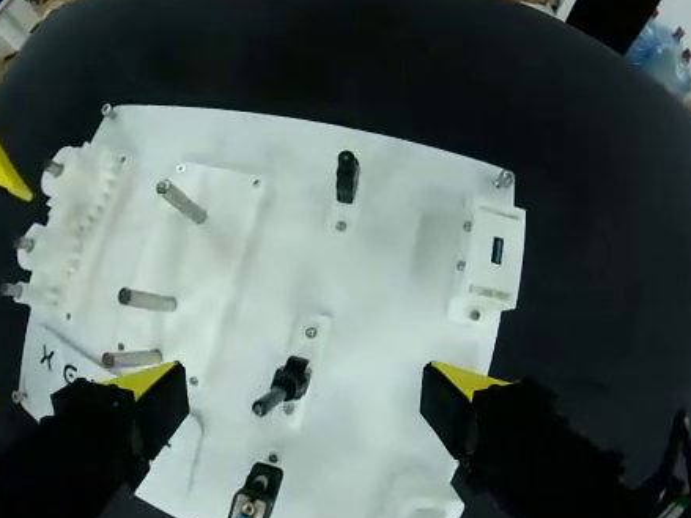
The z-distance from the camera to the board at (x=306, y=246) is 16.5 centimeters.
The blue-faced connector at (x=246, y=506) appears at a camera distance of 10.2 centimeters.
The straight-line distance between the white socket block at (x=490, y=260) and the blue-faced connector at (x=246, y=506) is 14.6 centimeters.
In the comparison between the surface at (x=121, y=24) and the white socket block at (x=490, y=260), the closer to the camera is the white socket block at (x=490, y=260).
